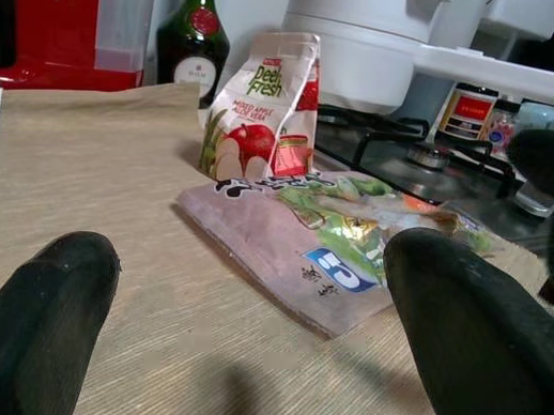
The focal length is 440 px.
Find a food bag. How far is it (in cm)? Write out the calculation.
Location: (260, 128)
Opposite edges: (213, 103), (316, 111)
Apparent size = sqrt((316 - 213)^2 + (111 - 103)^2) = 103 px
Actual size ≈ 7.5 cm
Distance from the camera = focal length * actual size / apparent size = 440 * 7.5 / 103 = 32.0 cm
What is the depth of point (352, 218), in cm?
23.5
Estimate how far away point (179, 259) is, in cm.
21.2
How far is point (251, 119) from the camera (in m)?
0.306
